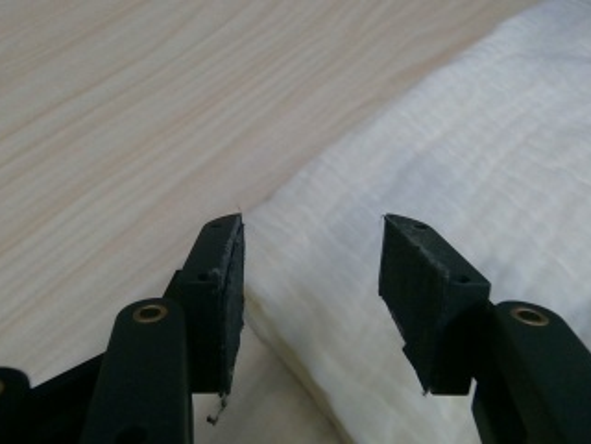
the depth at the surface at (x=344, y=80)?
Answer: 0.208 meters
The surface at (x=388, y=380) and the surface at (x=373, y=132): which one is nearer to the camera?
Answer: the surface at (x=388, y=380)
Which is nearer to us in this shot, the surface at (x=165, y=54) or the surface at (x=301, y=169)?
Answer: the surface at (x=301, y=169)
